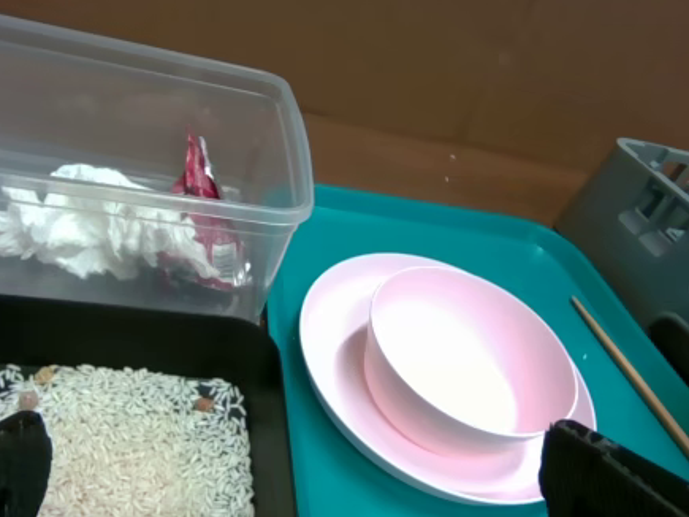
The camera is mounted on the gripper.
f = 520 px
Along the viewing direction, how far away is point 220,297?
About 0.268 meters from the camera.
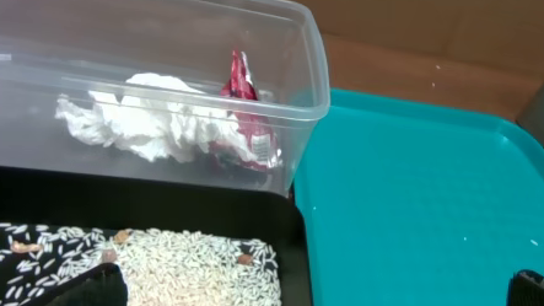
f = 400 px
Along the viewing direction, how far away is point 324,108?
About 0.247 meters from the camera.
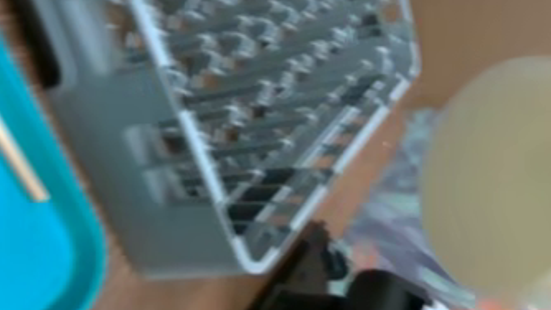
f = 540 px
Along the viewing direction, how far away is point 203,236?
About 0.384 meters from the camera.
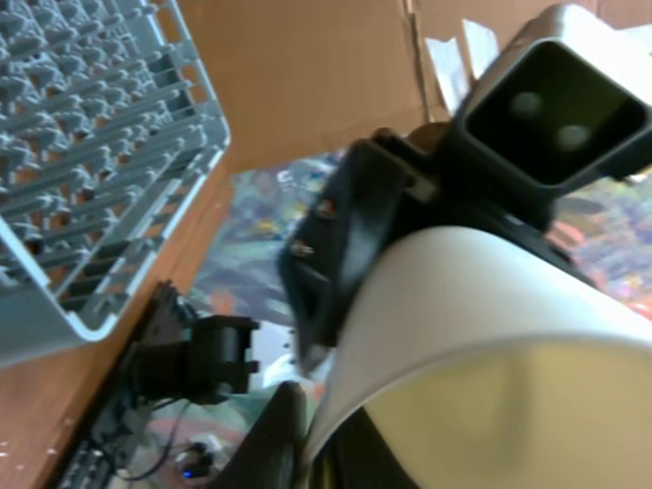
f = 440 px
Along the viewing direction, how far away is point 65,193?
About 0.478 meters from the camera.
